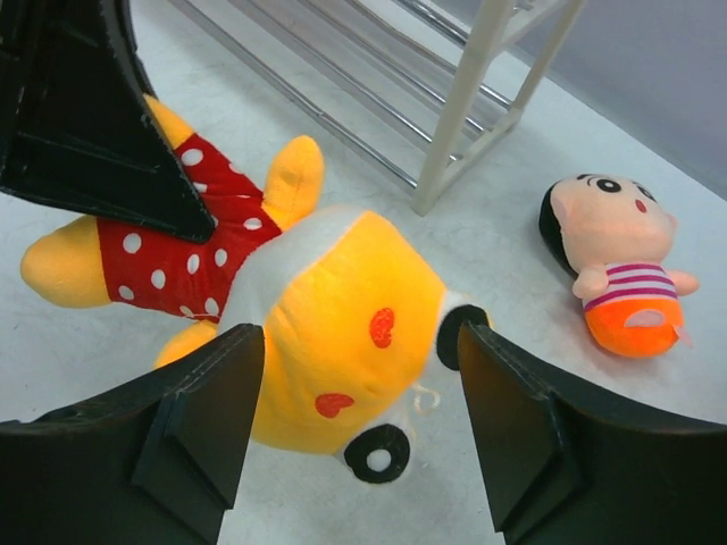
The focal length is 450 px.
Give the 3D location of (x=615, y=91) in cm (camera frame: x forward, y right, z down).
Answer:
(57.5, 33.0, -23.3)

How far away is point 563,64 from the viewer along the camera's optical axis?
59.8cm

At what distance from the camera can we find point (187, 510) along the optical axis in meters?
0.092

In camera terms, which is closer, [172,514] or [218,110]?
[172,514]

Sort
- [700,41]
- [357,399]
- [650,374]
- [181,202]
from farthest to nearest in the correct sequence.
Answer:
1. [700,41]
2. [650,374]
3. [181,202]
4. [357,399]

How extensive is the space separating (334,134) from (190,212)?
326 mm

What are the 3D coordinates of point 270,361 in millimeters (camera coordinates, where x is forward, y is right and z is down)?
(166, -34, 34)

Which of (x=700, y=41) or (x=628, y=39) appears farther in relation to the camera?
(x=628, y=39)

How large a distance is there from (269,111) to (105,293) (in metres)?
0.349

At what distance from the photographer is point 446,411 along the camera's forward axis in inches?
14.82

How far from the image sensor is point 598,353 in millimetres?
417

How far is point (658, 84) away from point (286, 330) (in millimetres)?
593

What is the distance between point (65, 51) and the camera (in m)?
0.154

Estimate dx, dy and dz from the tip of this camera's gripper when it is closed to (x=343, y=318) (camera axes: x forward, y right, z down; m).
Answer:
(0.013, -0.003, -0.002)

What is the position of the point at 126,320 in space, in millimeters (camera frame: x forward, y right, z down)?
(375, -198, 42)

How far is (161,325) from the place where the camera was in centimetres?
37.7

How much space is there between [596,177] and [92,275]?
0.409 m

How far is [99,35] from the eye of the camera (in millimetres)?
152

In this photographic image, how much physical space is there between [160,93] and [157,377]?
485 mm

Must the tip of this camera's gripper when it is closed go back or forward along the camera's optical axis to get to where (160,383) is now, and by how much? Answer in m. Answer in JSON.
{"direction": "back", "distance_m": 0.058}

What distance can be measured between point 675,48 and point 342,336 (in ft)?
1.860

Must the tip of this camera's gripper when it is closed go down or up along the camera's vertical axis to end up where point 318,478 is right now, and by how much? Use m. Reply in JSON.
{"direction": "down", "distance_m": 0.140}

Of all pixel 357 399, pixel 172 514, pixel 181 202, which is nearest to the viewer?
pixel 172 514

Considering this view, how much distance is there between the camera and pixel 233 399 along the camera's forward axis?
123mm

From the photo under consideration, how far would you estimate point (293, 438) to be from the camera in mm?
181

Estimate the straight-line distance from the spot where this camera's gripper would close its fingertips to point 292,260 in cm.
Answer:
3.7

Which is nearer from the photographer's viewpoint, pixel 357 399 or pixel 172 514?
pixel 172 514
